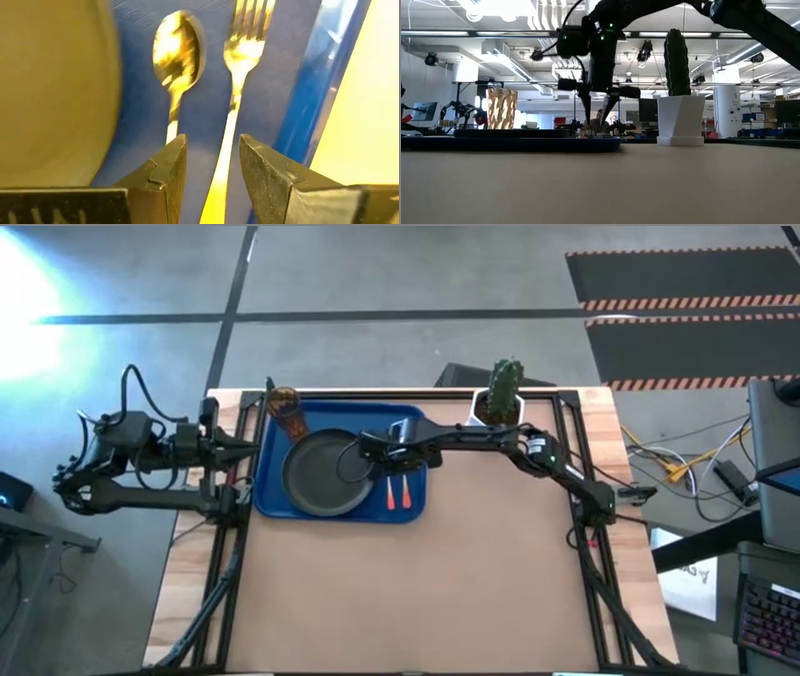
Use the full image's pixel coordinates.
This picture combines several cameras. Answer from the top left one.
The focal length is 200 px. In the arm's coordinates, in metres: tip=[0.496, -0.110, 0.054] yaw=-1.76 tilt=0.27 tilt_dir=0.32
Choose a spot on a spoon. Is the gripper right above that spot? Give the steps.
Spoon: pixel (177, 46)
Where the gripper would land: (220, 126)
Gap right in the picture ≈ -0.034 m
Gap up in the picture ≈ 0.063 m
Picture right, in the arm's axes = (cos(yaw), sin(yaw)) = (cos(-1.76), sin(-1.76)) = (-0.188, -0.982)
Picture up, in the arm's axes = (-sin(yaw), cos(yaw)) = (0.982, -0.188)
Move = gap right * picture right + gap up * picture up = -0.034 * (-0.188, -0.982) + 0.063 * (0.982, -0.188) = (0.068, 0.022) m
New position = tip + move = (0.496, -0.110) + (0.068, 0.022) = (0.564, -0.088) m
Distance to move = sqrt(0.068^2 + 0.022^2) = 0.071 m
Lined up (within 0.02 m)? 0.071 >= 0.02, so no
